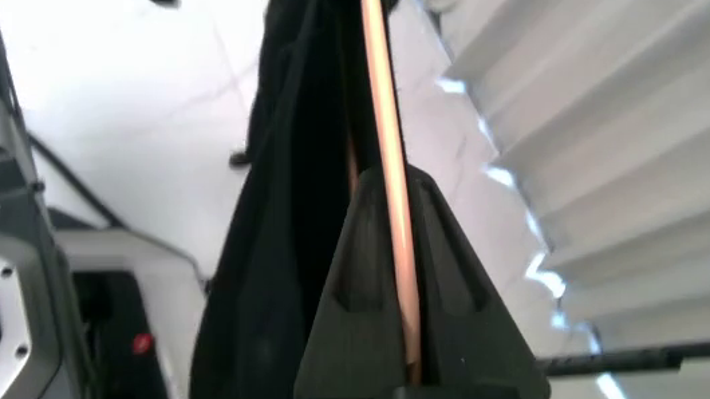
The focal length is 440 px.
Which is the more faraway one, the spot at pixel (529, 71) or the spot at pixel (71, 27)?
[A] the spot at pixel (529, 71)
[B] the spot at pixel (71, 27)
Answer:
A
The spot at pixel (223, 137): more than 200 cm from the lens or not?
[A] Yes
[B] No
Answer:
B
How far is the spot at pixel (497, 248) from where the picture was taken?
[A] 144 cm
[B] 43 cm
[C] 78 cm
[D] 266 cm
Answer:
A
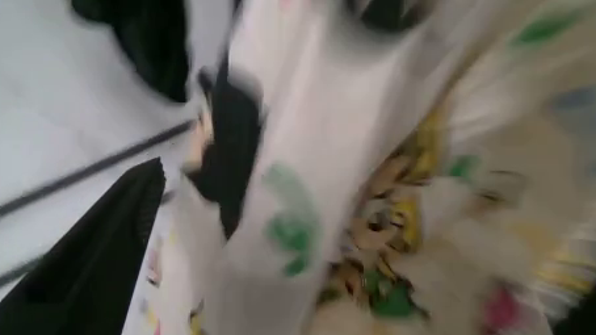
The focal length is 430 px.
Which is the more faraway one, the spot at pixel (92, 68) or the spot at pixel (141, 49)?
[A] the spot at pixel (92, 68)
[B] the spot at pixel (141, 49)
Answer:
A
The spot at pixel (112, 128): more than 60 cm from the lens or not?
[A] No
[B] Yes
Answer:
B
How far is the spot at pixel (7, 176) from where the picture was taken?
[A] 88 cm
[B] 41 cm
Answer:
A
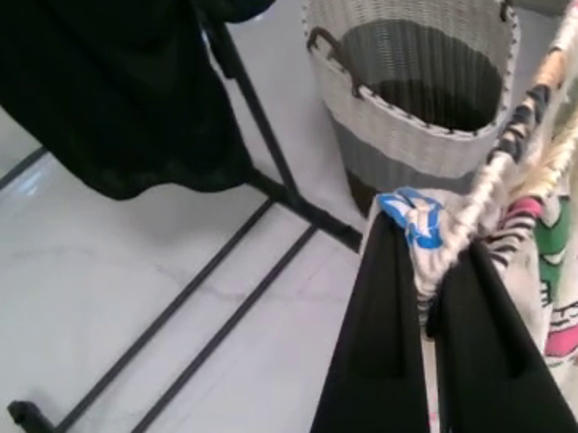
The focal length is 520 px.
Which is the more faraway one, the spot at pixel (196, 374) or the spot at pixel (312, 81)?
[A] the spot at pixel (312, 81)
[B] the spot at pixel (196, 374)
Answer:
A
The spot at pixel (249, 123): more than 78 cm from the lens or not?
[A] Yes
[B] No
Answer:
A
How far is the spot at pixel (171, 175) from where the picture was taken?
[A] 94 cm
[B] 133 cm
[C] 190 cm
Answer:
A
